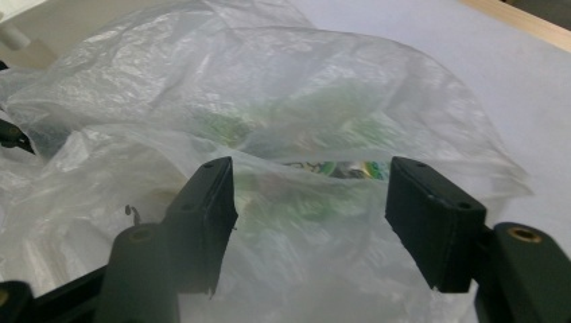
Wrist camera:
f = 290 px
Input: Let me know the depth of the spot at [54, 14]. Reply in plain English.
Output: The spot at [54, 14] sits about 25.6 cm away.
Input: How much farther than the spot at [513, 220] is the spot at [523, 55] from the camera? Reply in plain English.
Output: 7.0 cm.
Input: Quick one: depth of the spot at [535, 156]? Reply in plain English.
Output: Its depth is about 24.0 cm.
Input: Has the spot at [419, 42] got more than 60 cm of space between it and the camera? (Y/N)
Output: N
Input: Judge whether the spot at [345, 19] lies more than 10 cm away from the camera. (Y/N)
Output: Y
